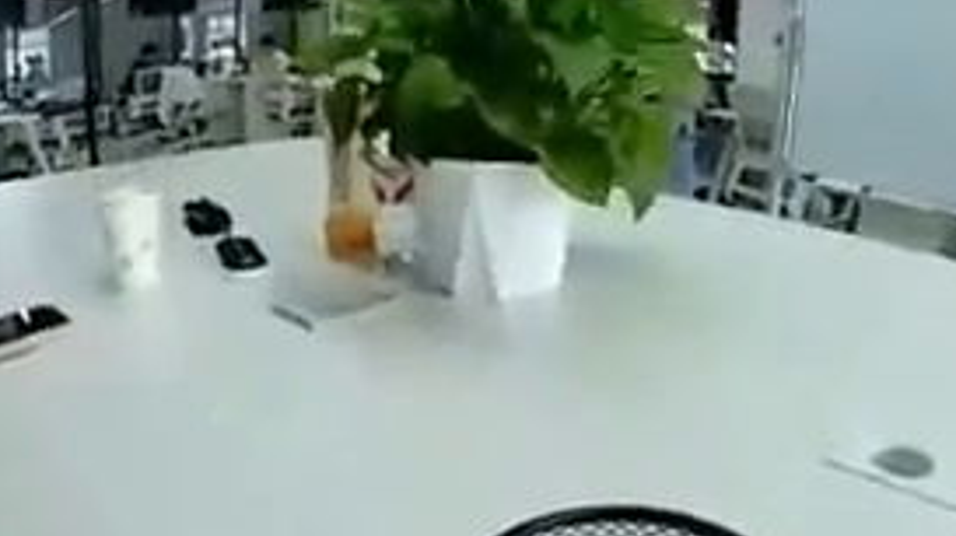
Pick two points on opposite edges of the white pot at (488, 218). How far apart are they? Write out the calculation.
Actual span ≈ 14.3 cm
Edge pixels: (418, 231), (569, 231)
Apparent span = 569 - 418 = 151 px
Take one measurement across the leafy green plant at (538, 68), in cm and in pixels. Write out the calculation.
Actual span ≈ 31.4 cm
Edge pixels: (347, 21), (684, 105)
Apparent span = sqrt((684 - 347)^2 + (105 - 21)^2) = 347 px
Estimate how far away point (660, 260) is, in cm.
81.7
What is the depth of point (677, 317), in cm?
64.8
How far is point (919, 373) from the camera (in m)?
0.531
